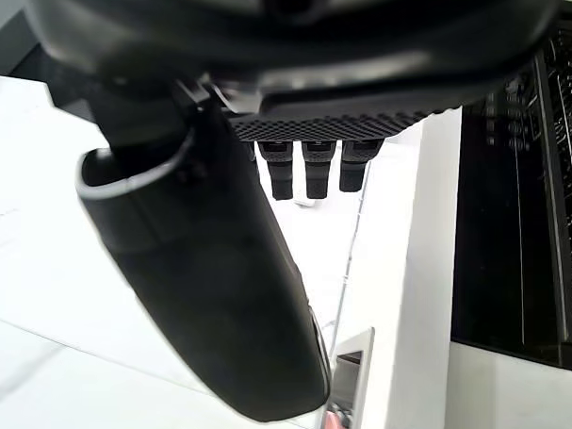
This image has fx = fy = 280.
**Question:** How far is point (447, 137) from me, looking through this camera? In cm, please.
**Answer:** 28.1cm.

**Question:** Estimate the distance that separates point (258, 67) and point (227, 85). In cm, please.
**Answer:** 0.7cm.

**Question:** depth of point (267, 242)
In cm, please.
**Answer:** 6.1cm.

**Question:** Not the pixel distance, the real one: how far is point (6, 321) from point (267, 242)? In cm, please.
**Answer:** 97.0cm.

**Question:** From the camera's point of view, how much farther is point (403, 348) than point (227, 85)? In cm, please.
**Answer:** 15.0cm.

